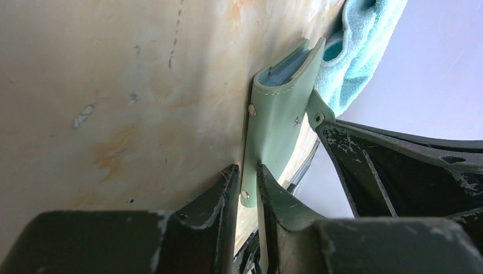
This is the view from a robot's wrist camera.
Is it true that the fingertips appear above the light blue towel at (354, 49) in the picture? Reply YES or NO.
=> NO
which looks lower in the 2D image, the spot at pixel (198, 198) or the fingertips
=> the spot at pixel (198, 198)
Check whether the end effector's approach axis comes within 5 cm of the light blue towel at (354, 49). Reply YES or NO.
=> NO
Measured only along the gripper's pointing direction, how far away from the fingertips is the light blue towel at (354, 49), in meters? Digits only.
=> 0.121
